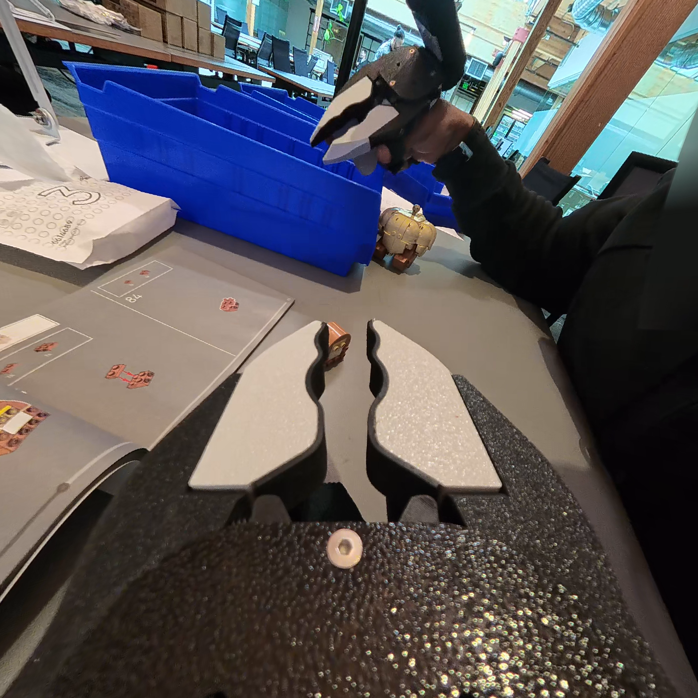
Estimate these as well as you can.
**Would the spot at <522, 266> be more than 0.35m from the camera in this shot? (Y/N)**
Y

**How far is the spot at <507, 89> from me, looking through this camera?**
Looks like 413cm.

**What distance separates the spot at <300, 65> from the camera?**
I'd say 426cm.

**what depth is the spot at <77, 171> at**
28cm.

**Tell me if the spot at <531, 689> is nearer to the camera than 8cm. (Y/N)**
Y

